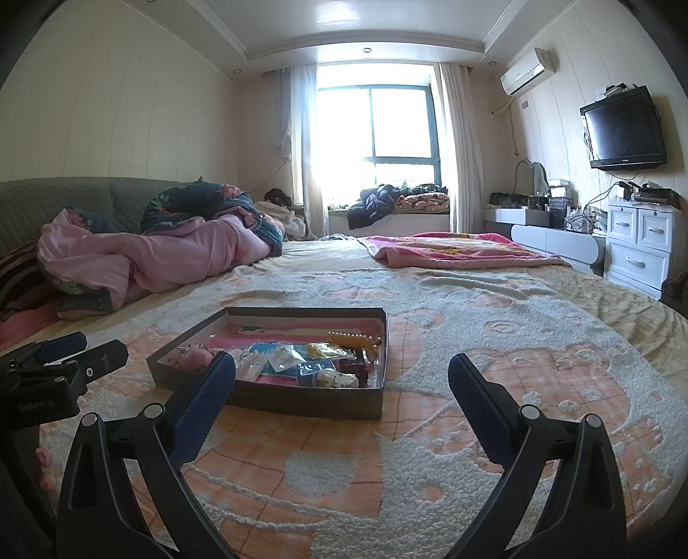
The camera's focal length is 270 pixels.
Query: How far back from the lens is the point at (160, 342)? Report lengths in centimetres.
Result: approx. 41.0 cm
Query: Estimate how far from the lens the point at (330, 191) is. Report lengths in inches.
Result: approx. 120.7 in
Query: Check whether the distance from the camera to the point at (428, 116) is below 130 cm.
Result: nope
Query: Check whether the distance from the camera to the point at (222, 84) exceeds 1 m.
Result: yep
